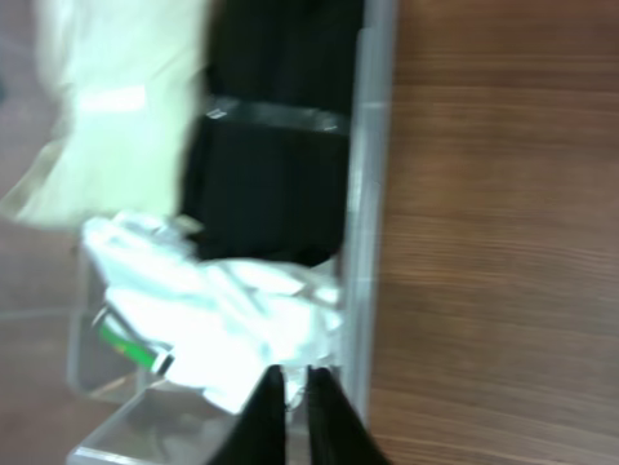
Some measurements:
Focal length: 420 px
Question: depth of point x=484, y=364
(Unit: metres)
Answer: 0.309 m

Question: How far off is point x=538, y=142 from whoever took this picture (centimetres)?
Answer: 30.5 cm

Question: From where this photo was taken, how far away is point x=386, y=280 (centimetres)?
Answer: 32.2 cm

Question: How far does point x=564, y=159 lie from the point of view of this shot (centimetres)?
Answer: 30.2 cm

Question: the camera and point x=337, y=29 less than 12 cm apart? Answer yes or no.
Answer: no

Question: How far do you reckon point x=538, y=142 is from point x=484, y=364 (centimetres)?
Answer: 16.8 cm

